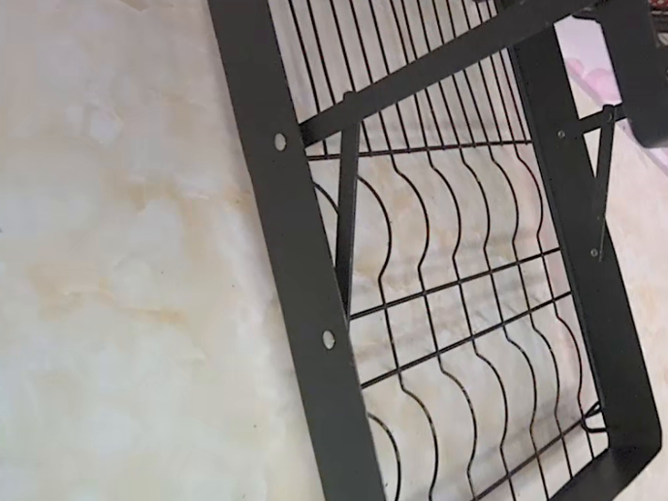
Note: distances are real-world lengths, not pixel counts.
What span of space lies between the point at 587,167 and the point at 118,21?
0.340 metres

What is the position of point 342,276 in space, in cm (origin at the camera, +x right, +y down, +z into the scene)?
(0.7, 1.1, 32.4)

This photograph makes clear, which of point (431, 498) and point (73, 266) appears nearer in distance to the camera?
point (73, 266)

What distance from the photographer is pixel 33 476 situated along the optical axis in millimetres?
305

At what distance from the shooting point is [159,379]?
0.340 m

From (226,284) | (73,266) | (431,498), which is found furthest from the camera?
(431,498)

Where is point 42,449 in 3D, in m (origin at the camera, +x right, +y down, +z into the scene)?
(-0.115, 0.076, 0.308)

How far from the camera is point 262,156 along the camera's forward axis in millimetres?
354

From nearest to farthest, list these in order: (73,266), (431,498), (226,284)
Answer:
1. (73,266)
2. (226,284)
3. (431,498)

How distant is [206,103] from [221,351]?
129 mm

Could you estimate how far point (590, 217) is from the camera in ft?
1.634

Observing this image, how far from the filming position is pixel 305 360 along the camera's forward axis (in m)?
0.347

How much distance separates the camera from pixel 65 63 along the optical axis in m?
0.346

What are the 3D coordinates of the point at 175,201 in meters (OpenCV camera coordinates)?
(-0.076, -0.025, 0.363)

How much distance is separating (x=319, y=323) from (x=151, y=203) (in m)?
0.102

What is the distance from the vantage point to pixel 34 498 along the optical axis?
0.996ft

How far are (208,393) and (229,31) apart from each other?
17.6cm

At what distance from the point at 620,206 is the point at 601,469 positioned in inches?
11.00

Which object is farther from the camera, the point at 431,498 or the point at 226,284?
the point at 431,498

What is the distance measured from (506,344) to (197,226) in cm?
24.6

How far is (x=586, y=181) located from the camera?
497 millimetres

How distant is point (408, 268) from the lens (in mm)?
439
